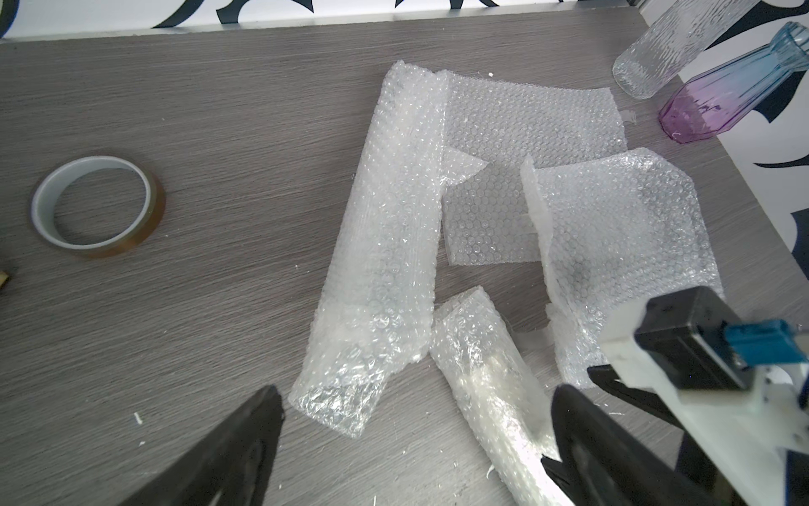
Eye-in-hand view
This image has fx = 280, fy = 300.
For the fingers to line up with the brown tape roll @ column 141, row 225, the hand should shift 243 mm left.
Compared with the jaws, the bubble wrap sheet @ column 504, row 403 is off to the right.
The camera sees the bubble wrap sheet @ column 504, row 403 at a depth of 233 mm.
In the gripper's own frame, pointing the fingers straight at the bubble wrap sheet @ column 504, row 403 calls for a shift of 75 mm right and 127 mm down.
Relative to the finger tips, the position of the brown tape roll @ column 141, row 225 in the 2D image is higher.
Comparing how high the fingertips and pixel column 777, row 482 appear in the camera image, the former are higher.
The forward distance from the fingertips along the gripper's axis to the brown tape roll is 170 mm.
